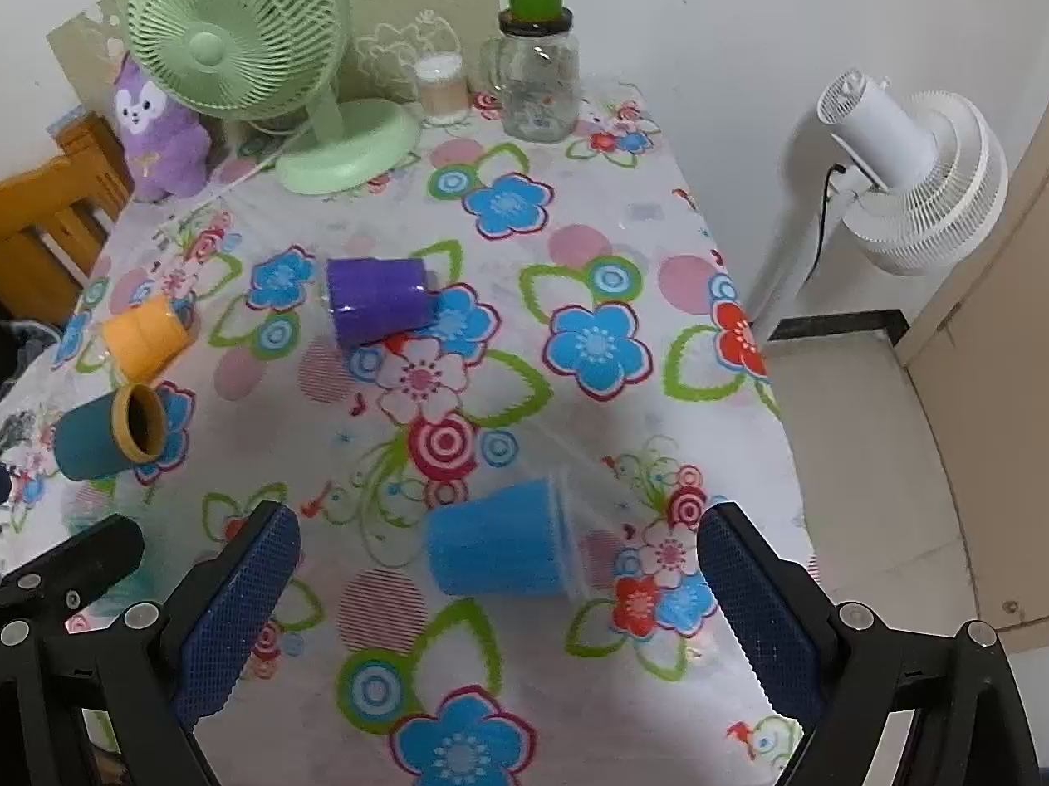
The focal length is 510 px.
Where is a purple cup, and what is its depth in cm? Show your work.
Position in the image: (378, 297)
Edge pixels: (328, 306), (427, 286)
Apparent size = sqrt((427 - 328)**2 + (306 - 286)**2) = 101 px
True size ~ 7.1 cm
Distance from the camera = focal length * true size / apparent size = 510 * 7.1 / 101 = 35.9 cm
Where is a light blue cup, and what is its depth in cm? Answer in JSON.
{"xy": [507, 541], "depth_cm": 24.8}
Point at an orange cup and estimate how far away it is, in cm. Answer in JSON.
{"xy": [148, 334], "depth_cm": 36.9}
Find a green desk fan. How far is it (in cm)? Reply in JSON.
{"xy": [235, 5], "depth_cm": 27.6}
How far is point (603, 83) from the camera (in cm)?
57.7
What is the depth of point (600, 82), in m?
0.580
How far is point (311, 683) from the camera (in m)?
0.265
